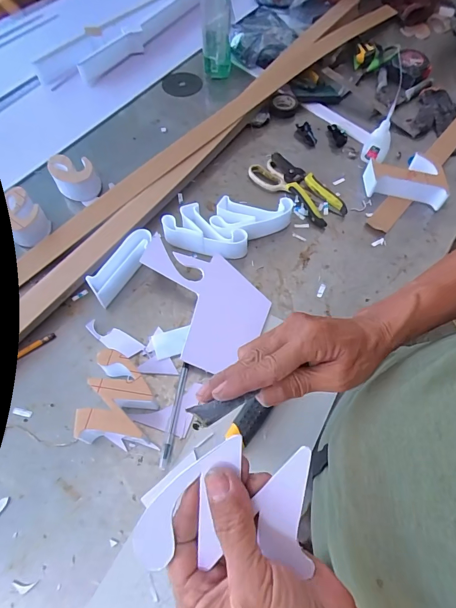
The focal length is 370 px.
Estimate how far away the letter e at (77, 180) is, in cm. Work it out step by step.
Edges: (59, 154), (86, 204)
Real span ≈ 10.1 cm
Span in the image = √((86 - 59)² + (204 - 154)²) = 57 px
Distance = focal length · real span / span in the image = 370 · 10.1 / 57 = 65.6 cm
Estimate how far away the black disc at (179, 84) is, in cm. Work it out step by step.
Edges: (161, 84), (202, 84)
Real span ≈ 9.4 cm
Span in the image = 202 - 161 = 41 px
Distance = focal length · real span / span in the image = 370 · 9.4 / 41 = 84.8 cm
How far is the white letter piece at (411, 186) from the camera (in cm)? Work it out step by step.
Edges: (362, 175), (449, 193)
Real span ≈ 15.8 cm
Span in the image = √((449 - 362)² + (193 - 175)²) = 89 px
Distance = focal length · real span / span in the image = 370 · 15.8 / 89 = 65.7 cm
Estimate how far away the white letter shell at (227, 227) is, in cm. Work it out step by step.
Edges: (161, 219), (289, 223)
Real span ≈ 21.0 cm
Span in the image = √((289 - 161)² + (223 - 219)²) = 128 px
Distance = focal length · real span / span in the image = 370 · 21.0 / 128 = 60.7 cm
